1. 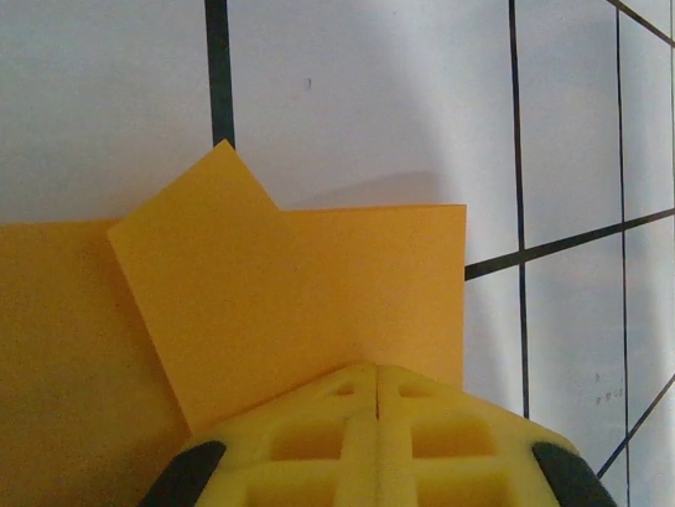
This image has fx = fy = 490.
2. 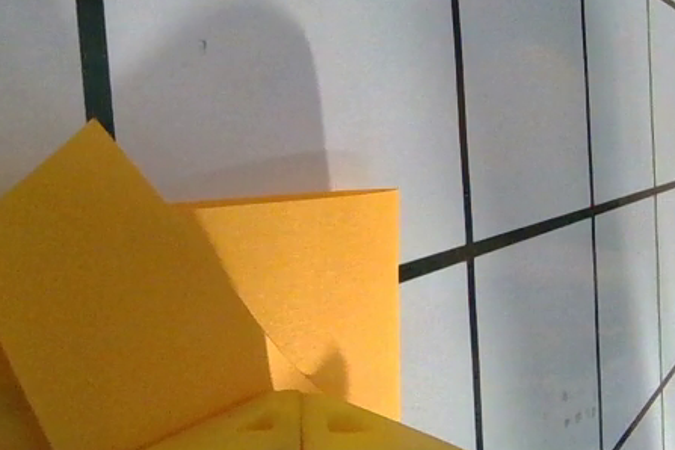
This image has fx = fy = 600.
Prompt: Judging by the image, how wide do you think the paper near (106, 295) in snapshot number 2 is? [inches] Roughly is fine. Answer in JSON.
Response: {"estimate_in": 1}

